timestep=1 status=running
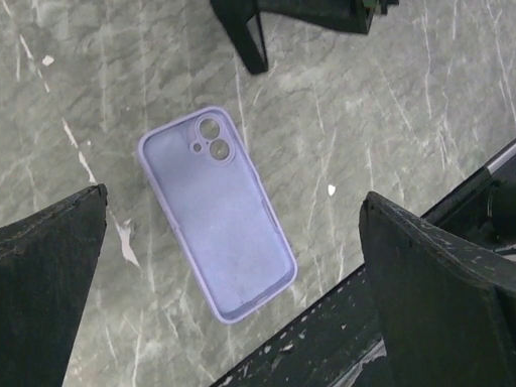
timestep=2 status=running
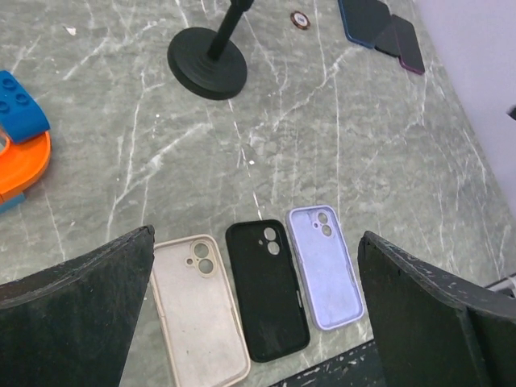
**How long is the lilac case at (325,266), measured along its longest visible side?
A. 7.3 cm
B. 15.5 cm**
B. 15.5 cm

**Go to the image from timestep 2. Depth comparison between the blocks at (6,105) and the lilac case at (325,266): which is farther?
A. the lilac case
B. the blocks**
A. the lilac case

